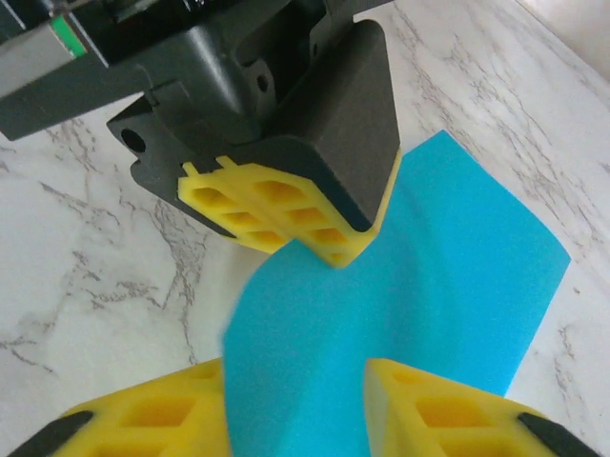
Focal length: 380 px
If you measured straight from pixel (461, 221) to the sheet at (448, 276) with a ruler, what would you get? Round it.
=> roughly 0.04m
Give an estimate of the distance between pixel (598, 219) and pixel (378, 397). Round it.
=> roughly 0.24m
What's the distance to pixel (378, 397) from the camera position? Round it.
=> roughly 0.08m
Distance of the sheet at (448, 276) from camera < 0.2m? Write 1 for yes and 0 for no.
=> 1
Camera distance of pixel (461, 221)? Round it.
=> roughly 0.18m
